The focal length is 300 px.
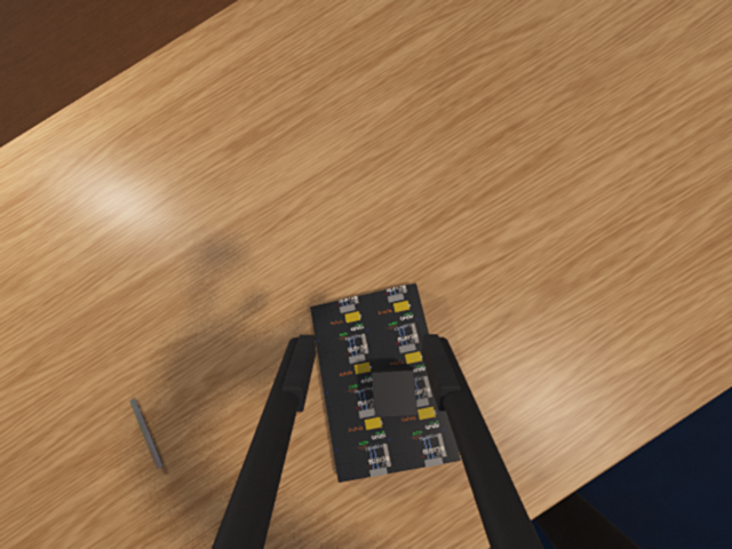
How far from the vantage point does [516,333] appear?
1.034ft

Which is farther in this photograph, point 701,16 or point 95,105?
point 95,105

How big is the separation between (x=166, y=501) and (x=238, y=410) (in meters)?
0.12

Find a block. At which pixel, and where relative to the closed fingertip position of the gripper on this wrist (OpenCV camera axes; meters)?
(394, 392), offset (0.024, 0.072, 0.123)

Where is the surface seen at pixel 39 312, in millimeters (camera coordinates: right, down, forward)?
(-426, 50, 389)

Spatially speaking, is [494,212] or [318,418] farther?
[494,212]

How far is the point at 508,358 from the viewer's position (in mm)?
311

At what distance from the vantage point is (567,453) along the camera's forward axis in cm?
28.7

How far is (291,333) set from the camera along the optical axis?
0.34 m

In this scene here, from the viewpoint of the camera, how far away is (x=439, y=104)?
0.39 metres

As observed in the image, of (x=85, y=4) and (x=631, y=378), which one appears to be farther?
(x=85, y=4)

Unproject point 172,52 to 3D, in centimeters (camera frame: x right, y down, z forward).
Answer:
(-29.9, -34.4, 46.1)

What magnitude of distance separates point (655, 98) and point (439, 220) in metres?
0.29

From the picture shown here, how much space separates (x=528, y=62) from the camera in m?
0.38

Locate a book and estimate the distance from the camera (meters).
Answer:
(348, 386), 0.309 meters

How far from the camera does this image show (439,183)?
36.2 cm

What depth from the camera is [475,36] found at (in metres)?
0.40

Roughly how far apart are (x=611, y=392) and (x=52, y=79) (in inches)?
108.88

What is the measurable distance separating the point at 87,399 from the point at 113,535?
149 millimetres
